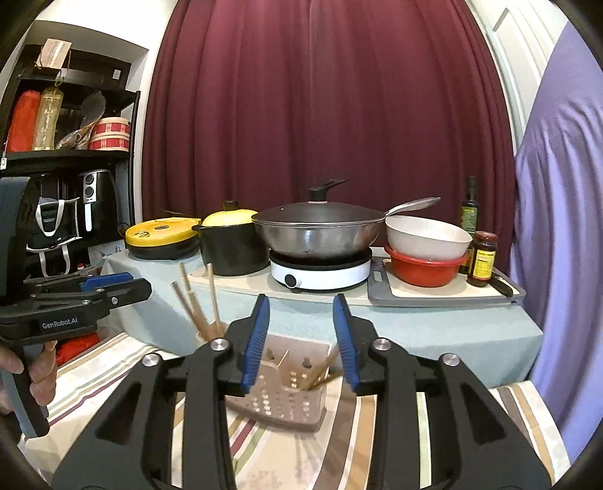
z offset the spot at (408, 178) from the spot at (256, 423): 51.5 centimeters
closer: the spot at (241, 97) or the spot at (280, 328): the spot at (280, 328)
the spot at (419, 73) depth estimate: 65.6 centimeters
distance camera to the spot at (309, 384): 23.9 centimeters
3D distance between the spot at (327, 210) and the spot at (408, 178): 48.8 centimeters
lens-to-spot at (327, 210) distance: 50.2 centimeters
